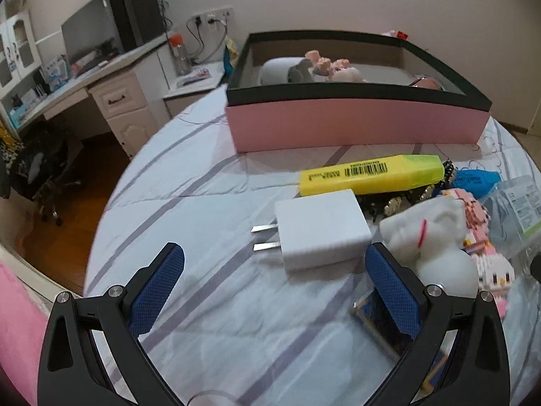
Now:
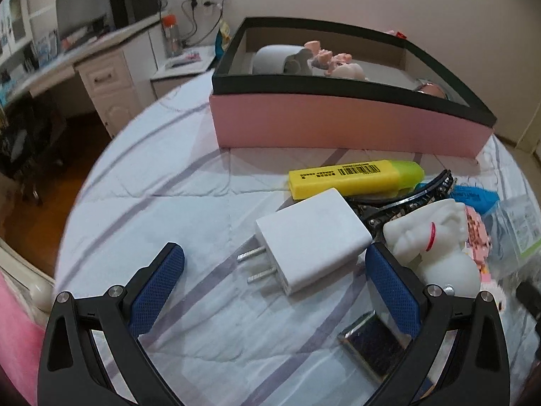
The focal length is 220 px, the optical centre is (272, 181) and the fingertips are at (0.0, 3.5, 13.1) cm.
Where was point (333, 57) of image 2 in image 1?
[332, 63]
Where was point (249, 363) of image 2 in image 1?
[268, 336]
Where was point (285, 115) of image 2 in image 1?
[292, 119]
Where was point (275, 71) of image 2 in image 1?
[280, 82]
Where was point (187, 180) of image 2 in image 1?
[209, 181]
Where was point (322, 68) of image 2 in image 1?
[323, 74]
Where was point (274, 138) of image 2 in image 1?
[284, 141]
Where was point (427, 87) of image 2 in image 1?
[422, 81]
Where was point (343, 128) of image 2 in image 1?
[344, 126]
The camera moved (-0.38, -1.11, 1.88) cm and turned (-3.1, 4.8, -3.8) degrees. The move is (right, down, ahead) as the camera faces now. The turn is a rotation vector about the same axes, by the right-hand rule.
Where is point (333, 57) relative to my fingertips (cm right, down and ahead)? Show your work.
In image 1: (332, 63)
Lens distortion: too large to triangulate
Depth ≈ 18.8 cm
Right of the camera ≈ 6.1 cm
Down from the camera ≈ -12.4 cm
Offset = (right, down, depth) - fingertips = (6.1, -12.4, 18.8) - (0.0, 3.5, 13.1) = (6.1, -15.9, 5.7) cm
Is that point where the fingertips would close? no
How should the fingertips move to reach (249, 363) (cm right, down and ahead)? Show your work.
In image 1: (268, 336)
Lens distortion: too large to triangulate
Depth ≈ 7.4 cm
Right of the camera ≈ -1.0 cm
Down from the camera ≈ 8.4 cm
Offset = (right, down, depth) - fingertips = (-1.0, 8.4, 7.4) - (0.0, 3.5, 13.1) = (-1.0, 4.9, -5.7) cm
Is that point where the fingertips would close? no
